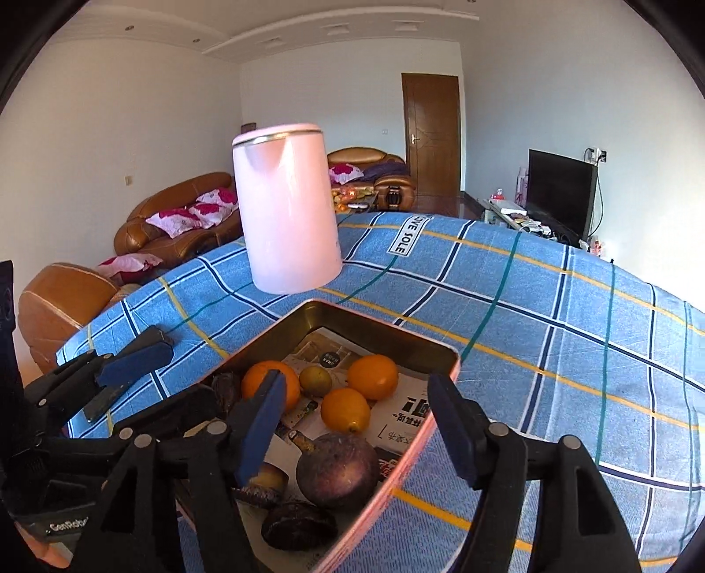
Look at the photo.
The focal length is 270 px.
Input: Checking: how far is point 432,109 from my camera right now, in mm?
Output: 3228
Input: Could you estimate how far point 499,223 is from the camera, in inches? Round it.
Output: 72
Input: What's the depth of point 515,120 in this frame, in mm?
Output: 1820
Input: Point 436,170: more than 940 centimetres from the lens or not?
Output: no
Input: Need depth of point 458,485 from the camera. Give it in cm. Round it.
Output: 14
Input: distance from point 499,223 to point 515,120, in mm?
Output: 1204
